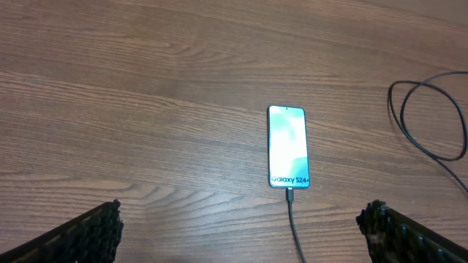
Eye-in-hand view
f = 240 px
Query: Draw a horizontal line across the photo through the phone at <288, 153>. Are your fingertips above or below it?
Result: below
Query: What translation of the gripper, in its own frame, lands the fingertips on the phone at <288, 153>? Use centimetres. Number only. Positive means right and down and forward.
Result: [10.1, 16.0, 31.3]
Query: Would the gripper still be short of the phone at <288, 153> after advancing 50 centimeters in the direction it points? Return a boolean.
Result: false
